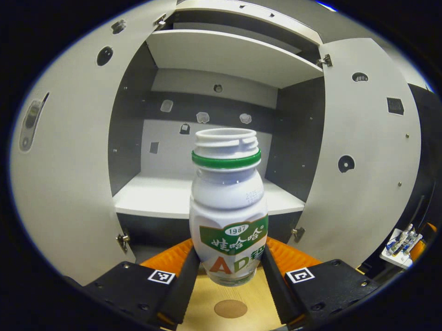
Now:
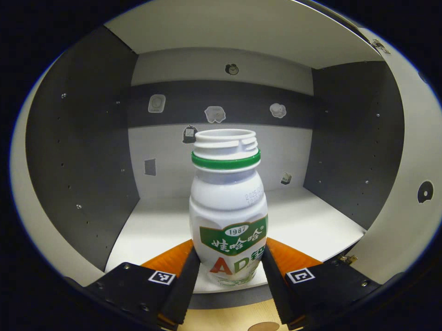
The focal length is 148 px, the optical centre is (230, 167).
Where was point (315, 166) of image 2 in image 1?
[272, 160]
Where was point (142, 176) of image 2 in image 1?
[147, 153]
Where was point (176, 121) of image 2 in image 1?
[177, 119]
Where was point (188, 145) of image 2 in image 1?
[184, 135]
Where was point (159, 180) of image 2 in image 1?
[158, 157]
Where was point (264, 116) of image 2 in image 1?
[235, 122]
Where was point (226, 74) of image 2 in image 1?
[214, 91]
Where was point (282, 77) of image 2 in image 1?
[253, 95]
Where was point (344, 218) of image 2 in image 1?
[290, 196]
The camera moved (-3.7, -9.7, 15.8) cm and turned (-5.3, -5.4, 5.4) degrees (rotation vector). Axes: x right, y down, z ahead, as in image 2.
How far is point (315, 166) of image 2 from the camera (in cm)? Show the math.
In image 1: (272, 160)
Lens distortion: too large to triangulate
Depth ≈ 37.9 cm
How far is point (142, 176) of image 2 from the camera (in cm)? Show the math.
In image 1: (147, 153)
Lens distortion: too large to triangulate
Depth ≈ 31.9 cm
